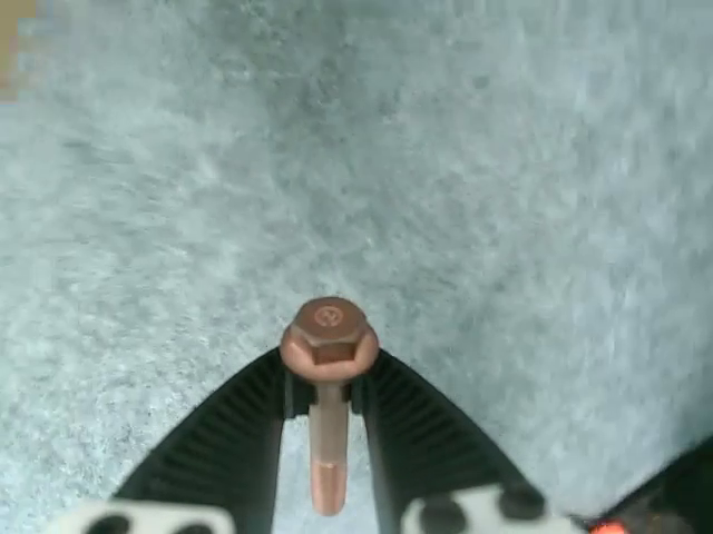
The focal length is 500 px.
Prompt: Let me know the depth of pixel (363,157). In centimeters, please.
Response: Approx. 19.6 cm

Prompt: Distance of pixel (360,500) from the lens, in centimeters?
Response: Approx. 25.3 cm

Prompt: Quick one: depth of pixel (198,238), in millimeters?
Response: Approx. 209 mm

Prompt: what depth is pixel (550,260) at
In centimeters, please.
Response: Approx. 21.0 cm

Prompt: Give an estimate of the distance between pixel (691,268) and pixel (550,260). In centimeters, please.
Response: Approx. 5.9 cm

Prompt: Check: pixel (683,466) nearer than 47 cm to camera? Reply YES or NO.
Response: YES

